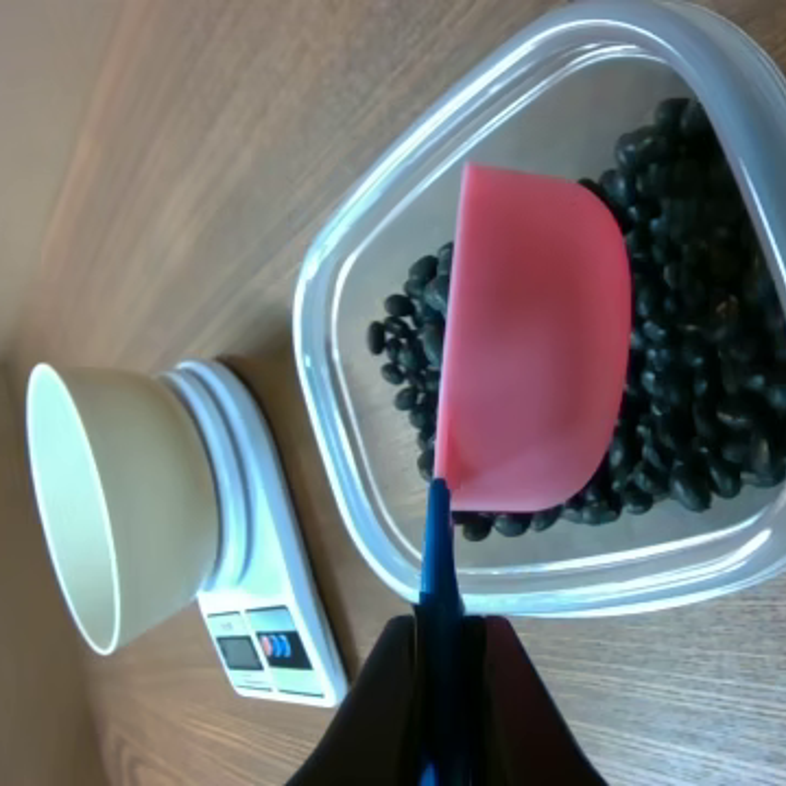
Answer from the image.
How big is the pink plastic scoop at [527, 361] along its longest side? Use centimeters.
6.6 centimeters.

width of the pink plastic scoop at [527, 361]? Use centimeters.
3.5 centimeters, roughly.

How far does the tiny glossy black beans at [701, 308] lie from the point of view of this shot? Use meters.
About 0.150 meters.

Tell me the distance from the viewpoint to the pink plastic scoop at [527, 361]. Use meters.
0.127 meters from the camera.

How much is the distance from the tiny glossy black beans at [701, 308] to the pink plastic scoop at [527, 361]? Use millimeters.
Somewhere around 48 millimeters.

